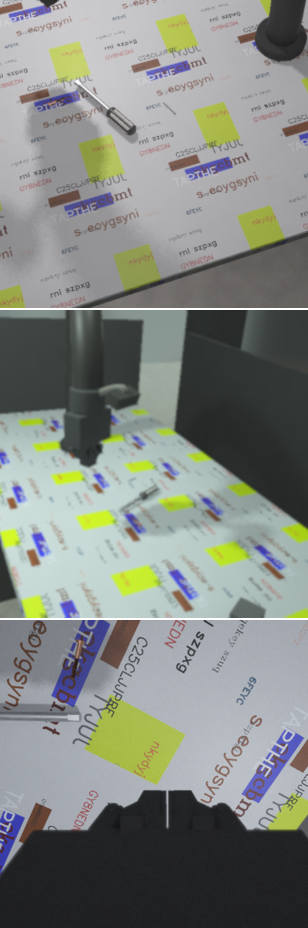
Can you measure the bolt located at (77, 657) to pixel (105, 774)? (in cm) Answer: 10.7 cm
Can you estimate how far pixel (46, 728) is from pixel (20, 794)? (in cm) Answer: 7.3 cm
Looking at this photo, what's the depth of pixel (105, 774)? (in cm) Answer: 29.6 cm
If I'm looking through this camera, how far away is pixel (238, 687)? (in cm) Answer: 26.7 cm
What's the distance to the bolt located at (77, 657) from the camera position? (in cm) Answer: 25.6 cm
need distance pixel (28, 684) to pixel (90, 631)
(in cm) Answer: 7.1 cm
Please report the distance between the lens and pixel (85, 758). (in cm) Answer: 29.0 cm
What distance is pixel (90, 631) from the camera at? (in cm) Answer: 25.4 cm
